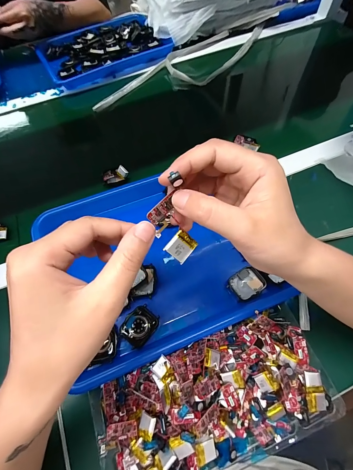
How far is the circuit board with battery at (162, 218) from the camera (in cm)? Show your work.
Endpoints: (169, 173), (188, 257)
Physical span ≈ 6.1 cm
Apparent span = √((188 - 169)² + (257 - 173)²) = 86 px
Focal length ≈ 240 px
Distance = focal length · physical span / apparent span = 240 · 6.1 / 86 = 17.0 cm
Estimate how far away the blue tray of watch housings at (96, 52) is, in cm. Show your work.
Endpoints: (51, 77), (171, 38)
Physical span ≈ 34.1 cm
Apparent span = √((171 - 51)² + (77 - 38)²) = 126 px
Distance = focal length · physical span / apparent span = 240 · 34.1 / 126 = 65.0 cm
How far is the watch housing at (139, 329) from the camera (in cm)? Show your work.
Endpoints: (152, 312), (126, 340)
Physical span ≈ 4.7 cm
Apparent span = √((152 - 126)² + (340 - 312)²) = 38 px
Distance = focal length · physical span / apparent span = 240 · 4.7 / 38 = 29.7 cm
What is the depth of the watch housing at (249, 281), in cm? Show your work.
Endpoints: (234, 293), (260, 274)
Physical span ≈ 4.3 cm
Apparent span = √((260 - 234)² + (293 - 274)²) = 32 px
Distance = focal length · physical span / apparent span = 240 · 4.3 / 32 = 32.2 cm
